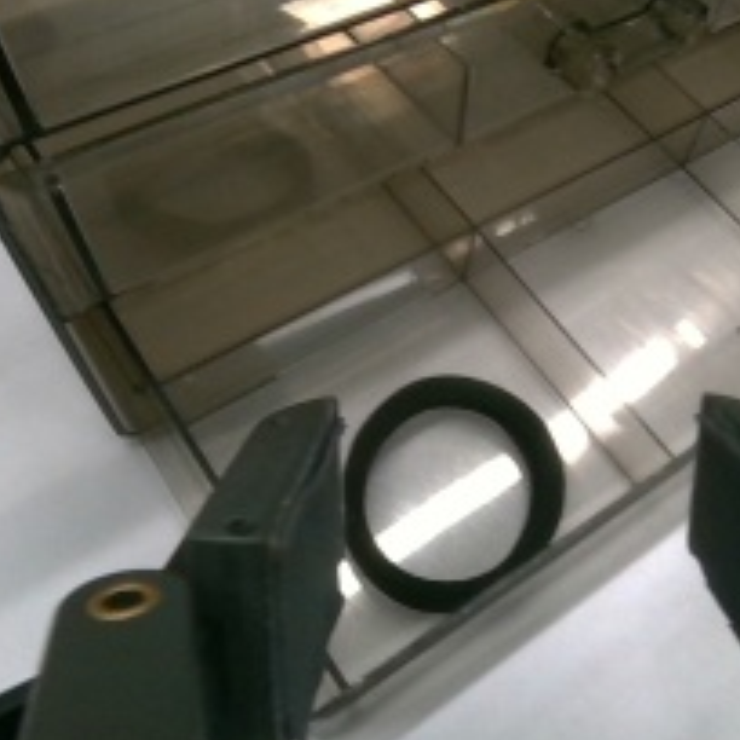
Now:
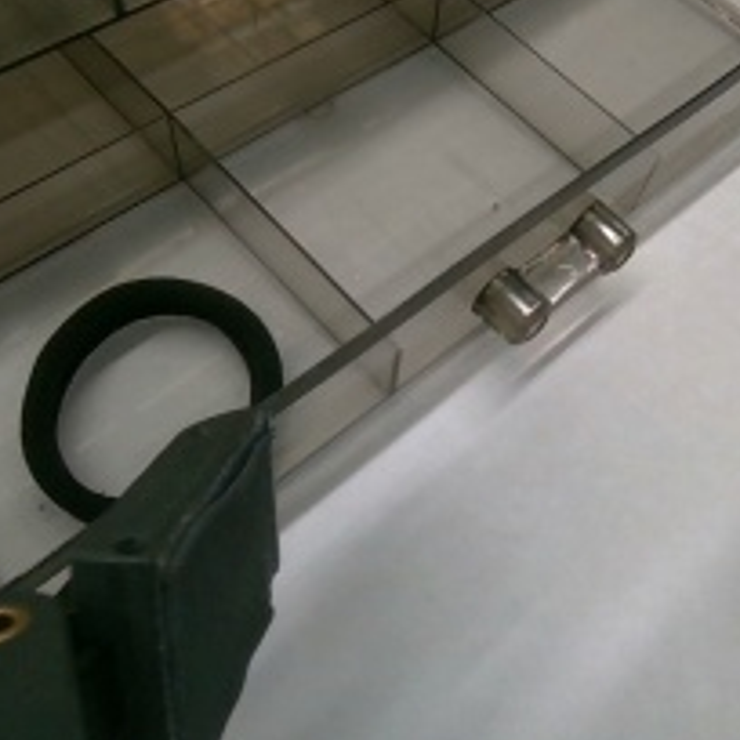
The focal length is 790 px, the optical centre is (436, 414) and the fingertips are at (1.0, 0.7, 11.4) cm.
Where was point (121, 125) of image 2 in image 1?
[421, 241]
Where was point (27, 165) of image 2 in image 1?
[346, 272]
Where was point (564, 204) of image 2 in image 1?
out of view
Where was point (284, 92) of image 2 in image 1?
[558, 210]
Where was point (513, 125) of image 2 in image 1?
out of view
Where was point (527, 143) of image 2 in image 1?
out of view
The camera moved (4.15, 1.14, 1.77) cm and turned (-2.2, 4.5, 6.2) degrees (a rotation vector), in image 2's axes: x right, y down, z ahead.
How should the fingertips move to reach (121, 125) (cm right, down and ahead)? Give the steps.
Same point in image 1: (421, 241)
Lens distortion: small
Corrected for the turn = (421, 241) rotated by (2.2, -4.5, -6.2) degrees = (338, 214)
Disparity in x = 338 - 121 = 217 px
Pixels from centre = 338 - 436 = -98 px
Depth = (focal length × move right - pixels from centre × move ahead) / disparity = (790 × 4.15 - (-98) × 1.77) / 217 = (3278.5 - (-173.46)) / 217 = 3451.96 / 217 = 15.9 cm
Right of the camera = (x - centre x) × depth / focal length = (121 - 436) × 15.9 / 790 = -6.3 cm
Down from the camera = (y - centre y) × depth / focal length = (125 - 414) × 15.9 / 790 = -5.8 cm
From the fingertips = (right, down, depth) - fingertips = (-6.3, -5.8, 15.9) - (1.0, 0.7, 11.4) = (-7.3, -6.5, 4.5) cm
Would closing now pinch that exact spot? no
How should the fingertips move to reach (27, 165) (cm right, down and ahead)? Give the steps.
Same point in image 1: (346, 272)
Lens distortion: small
Corrected for the turn = (346, 272) rotated by (2.2, -4.5, -6.2) degrees = (265, 253)
Disparity in x = 265 - 27 = 238 px
Pixels from centre = 265 - 436 = -171 px
Depth = (focal length × move right - pixels from centre × move ahead) / disparity = (790 × 4.15 - (-171) × 1.77) / 238 = (3278.5 - (-302.67)) / 238 = 3581.17 / 238 = 15.0 cm
Right of the camera = (x - centre x) × depth / focal length = (27 - 436) × 15.0 / 790 = -7.8 cm
Down from the camera = (y - centre y) × depth / focal length = (165 - 414) × 15.0 / 790 = -4.7 cm
From the fingertips = (right, down, depth) - fingertips = (-7.8, -4.7, 15.0) - (1.0, 0.7, 11.4) = (-8.8, -5.4, 3.6) cm
Would closing now pinch that exact spot? no
